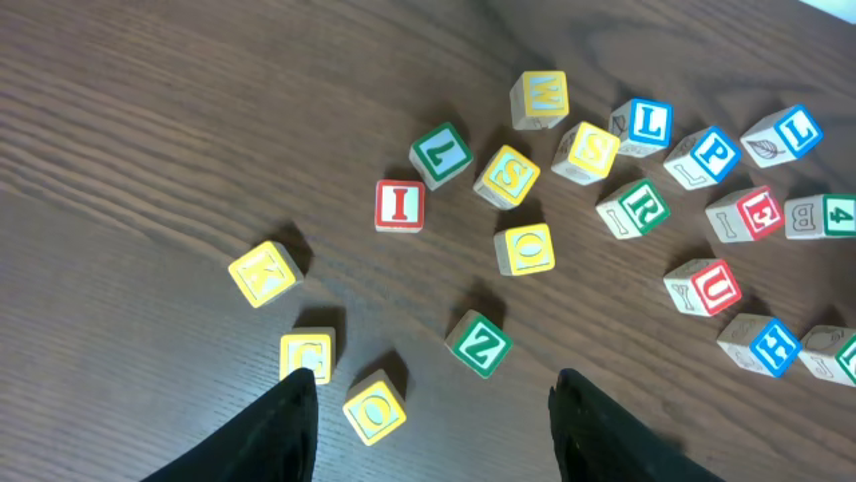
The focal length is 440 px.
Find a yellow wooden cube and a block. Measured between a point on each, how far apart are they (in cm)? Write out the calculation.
Yellow wooden cube: at (372, 407), depth ~ 26.3 cm
Block: at (510, 174), depth ~ 28.2 cm
Offset in the image plane ~ 16.8 cm
Depth offset = 28.2 - 26.3 = 1.9 cm
Distance = sqrt(offset in the image plane**2 + depth offset**2) = sqrt(16.8**2 + 1.9**2) = 16.9 cm
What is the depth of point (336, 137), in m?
0.30
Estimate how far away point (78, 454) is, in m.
0.27
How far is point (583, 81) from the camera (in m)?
0.32
